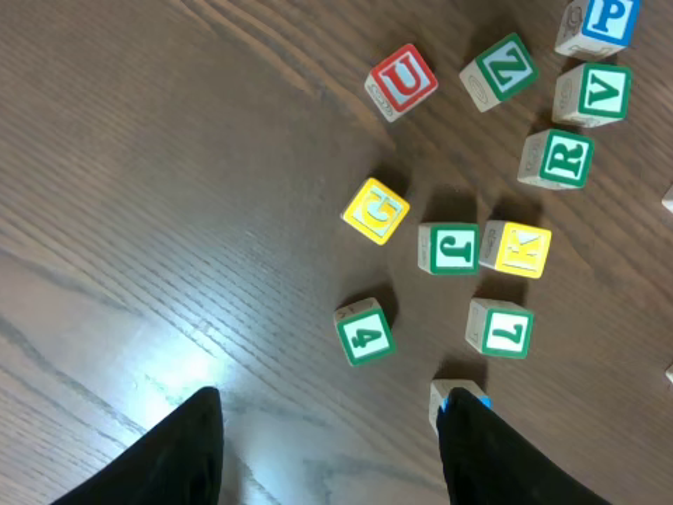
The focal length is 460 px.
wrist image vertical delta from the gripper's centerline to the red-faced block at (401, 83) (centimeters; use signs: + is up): +4.5
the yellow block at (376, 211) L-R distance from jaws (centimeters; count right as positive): +2.8
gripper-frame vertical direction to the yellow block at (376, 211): down
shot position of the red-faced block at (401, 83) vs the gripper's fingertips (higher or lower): higher
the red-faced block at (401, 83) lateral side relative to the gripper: right
